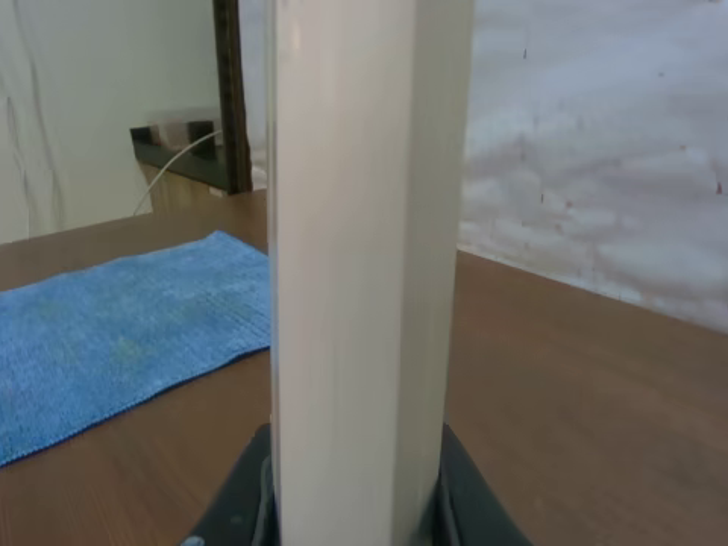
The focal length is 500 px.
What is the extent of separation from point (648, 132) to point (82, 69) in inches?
58.98

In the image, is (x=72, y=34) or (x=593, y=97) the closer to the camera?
(x=593, y=97)

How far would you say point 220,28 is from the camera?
94.2 cm

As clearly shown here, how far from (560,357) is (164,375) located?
0.301 m

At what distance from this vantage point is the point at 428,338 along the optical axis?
0.070 metres

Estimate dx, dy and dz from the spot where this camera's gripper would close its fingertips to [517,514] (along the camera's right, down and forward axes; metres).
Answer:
(0.081, 0.093, 0.156)

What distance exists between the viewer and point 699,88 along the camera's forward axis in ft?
1.266

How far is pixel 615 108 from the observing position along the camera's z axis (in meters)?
0.436

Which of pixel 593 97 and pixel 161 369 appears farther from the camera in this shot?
pixel 593 97

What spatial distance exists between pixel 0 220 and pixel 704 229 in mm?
1617

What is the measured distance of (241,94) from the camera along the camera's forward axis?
0.971 meters

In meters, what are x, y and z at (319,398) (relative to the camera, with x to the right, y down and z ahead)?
(-0.006, 0.017, 0.067)

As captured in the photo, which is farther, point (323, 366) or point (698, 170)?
point (698, 170)

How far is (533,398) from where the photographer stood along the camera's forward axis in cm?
34.0

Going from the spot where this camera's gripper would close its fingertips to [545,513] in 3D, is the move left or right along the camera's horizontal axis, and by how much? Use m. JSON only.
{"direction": "right", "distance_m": 0.095}

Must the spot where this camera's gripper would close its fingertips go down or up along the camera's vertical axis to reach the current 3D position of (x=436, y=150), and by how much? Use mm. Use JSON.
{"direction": "up", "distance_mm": 47}

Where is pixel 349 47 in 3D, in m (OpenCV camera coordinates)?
(-0.002, -0.026, 0.057)

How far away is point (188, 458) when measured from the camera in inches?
11.64

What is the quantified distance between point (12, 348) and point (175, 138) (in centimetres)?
110.6

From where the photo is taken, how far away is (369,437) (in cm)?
6.7

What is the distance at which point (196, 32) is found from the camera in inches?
61.11

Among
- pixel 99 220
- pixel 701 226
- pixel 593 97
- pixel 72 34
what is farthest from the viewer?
pixel 99 220

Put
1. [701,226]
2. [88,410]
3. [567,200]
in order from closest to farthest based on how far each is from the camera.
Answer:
[88,410]
[701,226]
[567,200]

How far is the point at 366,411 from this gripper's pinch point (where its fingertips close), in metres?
0.035

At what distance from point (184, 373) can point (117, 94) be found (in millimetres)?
1391

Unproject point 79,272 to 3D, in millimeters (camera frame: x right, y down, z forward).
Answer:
(-330, -1, 564)

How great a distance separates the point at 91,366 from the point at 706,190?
505 mm
